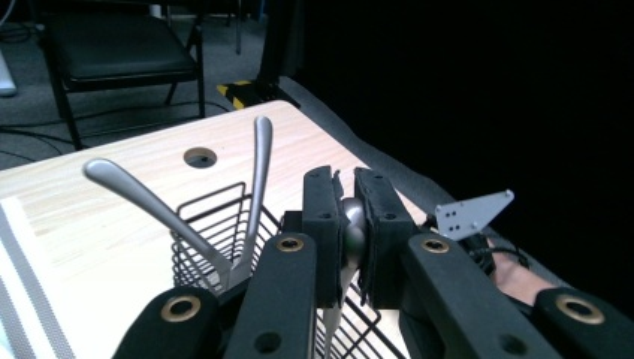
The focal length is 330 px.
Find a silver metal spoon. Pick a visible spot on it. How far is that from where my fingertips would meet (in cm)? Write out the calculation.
Where the fingertips would meet: pixel (344, 201), depth ≈ 11.4 cm
Silver metal spoon: pixel (103, 172), depth ≈ 21.6 cm
Ahead = object depth - fingertip depth = 21.6 - 11.4 = 10.2 cm
Right of the fingertips ≈ -15.3 cm
Down from the fingertips ≈ -1.2 cm
Distance = √(ahead² + right² + down²) = √(10.2² + (-15.3)² + (-1.2)²) = 18.4 cm
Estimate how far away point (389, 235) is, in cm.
8.0
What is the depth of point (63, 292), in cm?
31.9
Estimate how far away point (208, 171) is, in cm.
48.5
